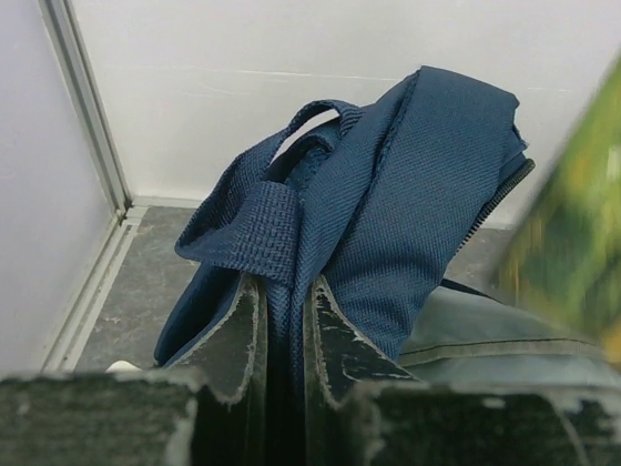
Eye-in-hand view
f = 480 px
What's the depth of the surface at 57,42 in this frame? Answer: Roughly 62.5 cm.
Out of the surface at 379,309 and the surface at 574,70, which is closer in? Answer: The surface at 379,309.
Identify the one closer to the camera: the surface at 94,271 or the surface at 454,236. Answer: The surface at 454,236.
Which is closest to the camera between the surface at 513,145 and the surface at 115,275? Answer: The surface at 513,145.
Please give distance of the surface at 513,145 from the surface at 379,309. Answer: Roughly 7.4 cm.
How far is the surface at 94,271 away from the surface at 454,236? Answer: Roughly 72.0 cm.
